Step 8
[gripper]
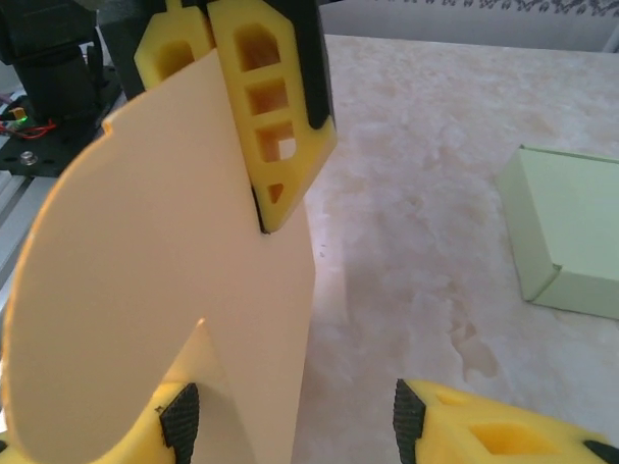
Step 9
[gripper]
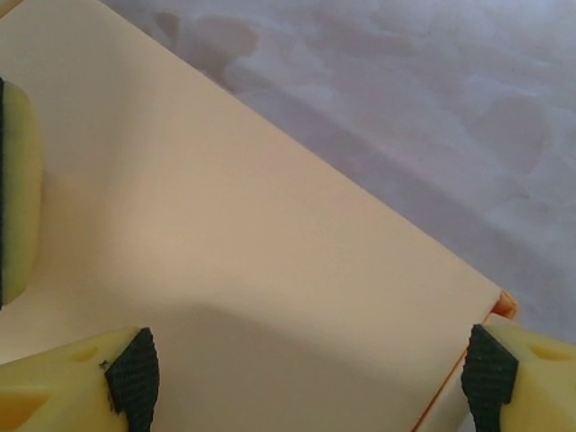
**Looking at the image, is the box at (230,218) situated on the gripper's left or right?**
Left.

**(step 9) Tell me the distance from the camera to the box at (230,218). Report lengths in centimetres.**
Estimated at 10.6 centimetres.

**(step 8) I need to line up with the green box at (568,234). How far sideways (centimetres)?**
My estimate is 20.2 centimetres to the right.

